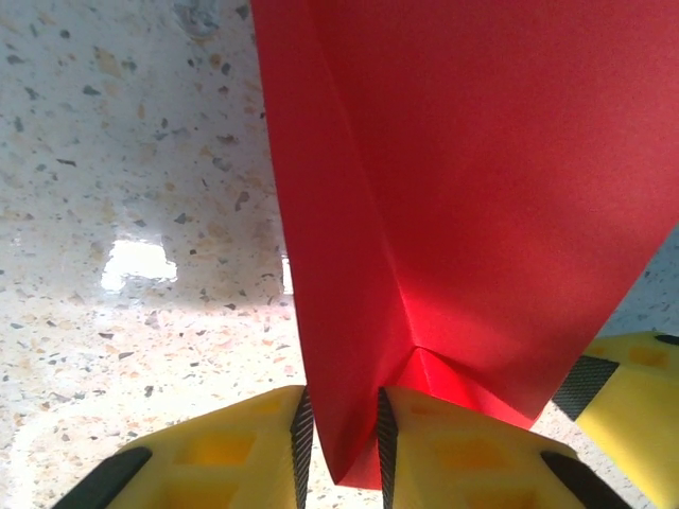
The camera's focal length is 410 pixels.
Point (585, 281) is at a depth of 10 centimetres.
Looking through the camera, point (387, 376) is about 10 centimetres away.
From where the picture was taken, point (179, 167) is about 9 centimetres away.
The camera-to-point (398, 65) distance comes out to 8 centimetres.
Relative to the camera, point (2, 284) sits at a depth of 9 centimetres.
